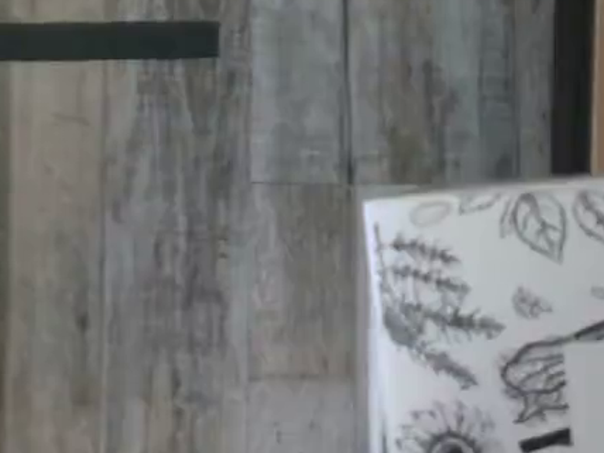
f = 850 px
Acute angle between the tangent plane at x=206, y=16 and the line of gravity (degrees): 90
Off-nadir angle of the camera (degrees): 4
